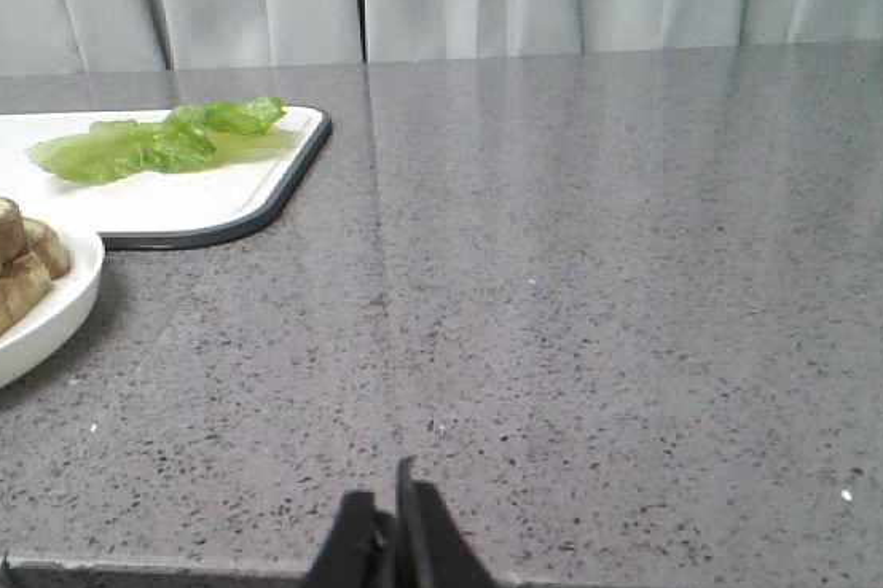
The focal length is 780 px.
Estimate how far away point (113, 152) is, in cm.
47.0
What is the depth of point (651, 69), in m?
0.65
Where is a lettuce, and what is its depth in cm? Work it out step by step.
Location: (112, 152)
Edge pixels: (31, 159), (268, 128)
Size in the image = sqrt((268 - 31)**2 + (159 - 128)**2) = 239 px
True size ~ 13.5 cm
Distance = focal length * true size / size in the image = 780 * 13.5 / 239 = 44.1 cm
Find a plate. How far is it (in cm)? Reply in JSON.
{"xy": [54, 319], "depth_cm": 28.2}
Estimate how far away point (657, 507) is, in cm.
21.2
